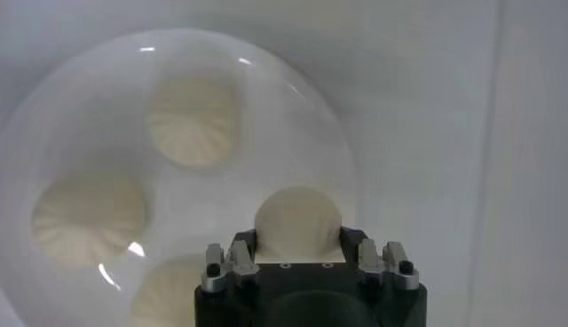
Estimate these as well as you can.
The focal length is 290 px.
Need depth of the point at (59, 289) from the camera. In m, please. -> The point at (59, 289) sits about 0.25 m away.
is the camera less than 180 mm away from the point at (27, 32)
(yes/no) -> No.
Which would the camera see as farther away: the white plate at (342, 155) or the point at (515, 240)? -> I'd go with the point at (515, 240).
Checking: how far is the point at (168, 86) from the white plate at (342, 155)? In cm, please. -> Best guess: 18 cm.
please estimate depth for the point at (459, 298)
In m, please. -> Approximately 0.38 m.
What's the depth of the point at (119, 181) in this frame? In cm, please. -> 26 cm from the camera.
